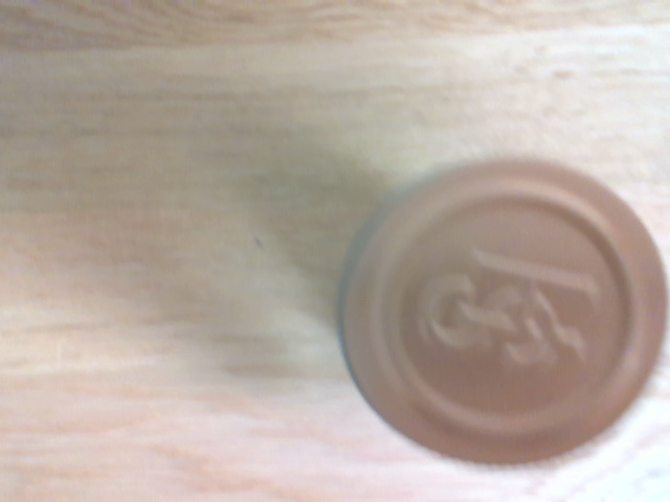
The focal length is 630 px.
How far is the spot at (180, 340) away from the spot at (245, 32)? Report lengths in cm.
9.6
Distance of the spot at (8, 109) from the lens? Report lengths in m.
0.196
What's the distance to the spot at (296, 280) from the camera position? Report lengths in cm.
19.4
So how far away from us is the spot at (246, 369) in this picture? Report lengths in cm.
19.3
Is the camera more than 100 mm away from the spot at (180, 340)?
Yes
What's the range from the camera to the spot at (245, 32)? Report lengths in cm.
19.6
